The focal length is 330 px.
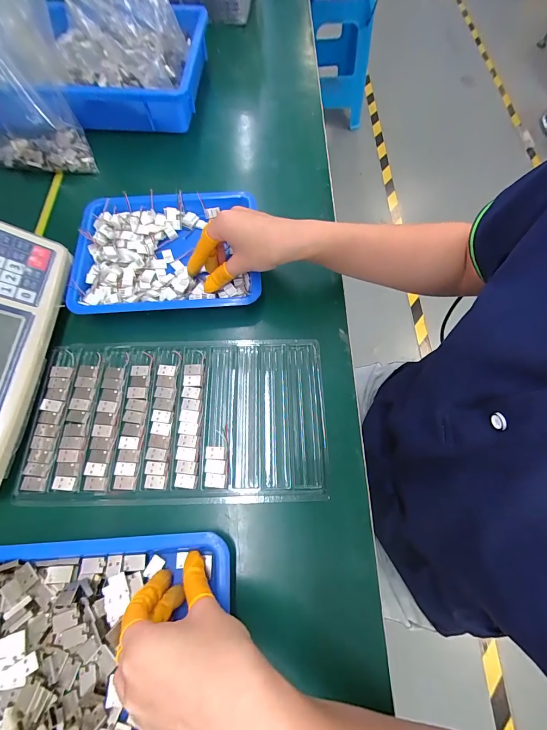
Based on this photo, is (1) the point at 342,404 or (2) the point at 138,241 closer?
(1) the point at 342,404

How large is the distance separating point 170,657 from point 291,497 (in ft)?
0.474

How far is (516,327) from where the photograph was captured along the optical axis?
20.6cm

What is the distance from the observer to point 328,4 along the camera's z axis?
127.3cm

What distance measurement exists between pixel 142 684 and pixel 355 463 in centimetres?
21.8

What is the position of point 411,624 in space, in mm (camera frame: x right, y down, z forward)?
(183, 346, 434)

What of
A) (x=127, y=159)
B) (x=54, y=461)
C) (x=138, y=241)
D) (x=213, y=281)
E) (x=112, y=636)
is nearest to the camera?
(x=112, y=636)

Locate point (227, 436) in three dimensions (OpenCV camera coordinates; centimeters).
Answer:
(-4.6, 7.1, 32.4)

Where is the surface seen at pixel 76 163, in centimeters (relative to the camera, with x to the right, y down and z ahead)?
(-28.3, -28.9, 46.8)

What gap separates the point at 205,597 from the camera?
0.770ft

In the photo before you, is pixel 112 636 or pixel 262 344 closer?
pixel 112 636

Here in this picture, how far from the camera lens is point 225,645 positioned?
19.8cm

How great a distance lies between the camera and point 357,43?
1.430 metres

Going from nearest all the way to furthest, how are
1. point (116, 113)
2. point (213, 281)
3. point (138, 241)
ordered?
point (213, 281) → point (138, 241) → point (116, 113)

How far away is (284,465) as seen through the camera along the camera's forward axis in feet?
1.037

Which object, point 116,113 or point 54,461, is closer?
point 54,461

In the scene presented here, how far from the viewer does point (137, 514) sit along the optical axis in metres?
0.304

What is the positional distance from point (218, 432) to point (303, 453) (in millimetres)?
87

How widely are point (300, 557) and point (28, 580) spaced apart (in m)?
0.222

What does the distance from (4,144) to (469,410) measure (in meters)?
0.682

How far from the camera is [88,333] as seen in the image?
0.372 metres

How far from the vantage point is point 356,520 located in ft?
0.975

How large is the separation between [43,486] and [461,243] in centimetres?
47.9
